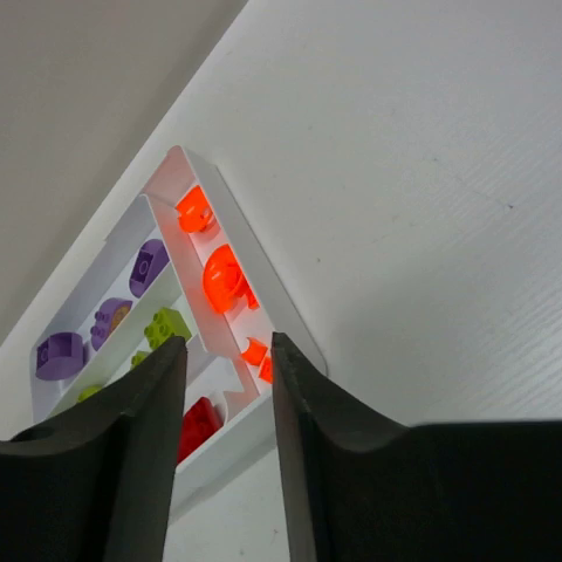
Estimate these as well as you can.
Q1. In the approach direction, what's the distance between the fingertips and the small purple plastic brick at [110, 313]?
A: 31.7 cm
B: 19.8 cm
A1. B

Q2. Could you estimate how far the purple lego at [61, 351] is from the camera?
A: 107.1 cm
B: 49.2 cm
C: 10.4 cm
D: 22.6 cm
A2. B

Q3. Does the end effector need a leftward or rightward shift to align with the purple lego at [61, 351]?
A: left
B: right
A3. A

